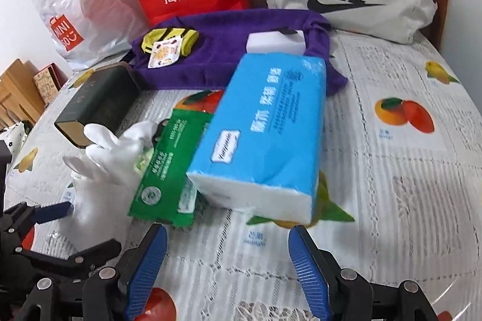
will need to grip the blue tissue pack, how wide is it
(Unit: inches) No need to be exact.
From the image, the width of the blue tissue pack is estimated at 3 in.

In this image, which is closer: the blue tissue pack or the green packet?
Of the blue tissue pack and the green packet, the lower depth value goes to the blue tissue pack.

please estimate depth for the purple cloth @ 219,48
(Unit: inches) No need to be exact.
The z-distance from the camera to the purple cloth @ 219,48 is 13 in.

